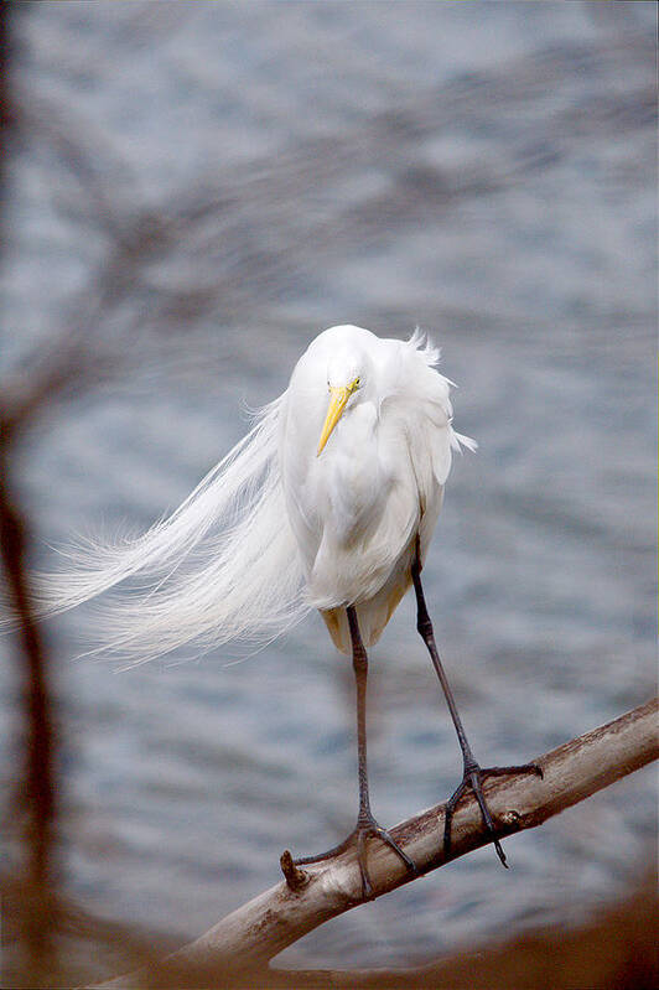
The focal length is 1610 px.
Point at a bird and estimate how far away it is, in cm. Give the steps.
Location: (302, 533)
Opposite edges: (297, 860), (416, 330)
Size in the image = √((416 - 297)² + (860 - 330)²) = 543 px
Actual size ≈ 67.0 cm
Distance = focal length · actual size / size in the image = 1610 · 67.0 / 543 = 198.7 cm
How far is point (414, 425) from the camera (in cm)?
198.8
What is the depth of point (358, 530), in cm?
197.1
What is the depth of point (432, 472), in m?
2.017
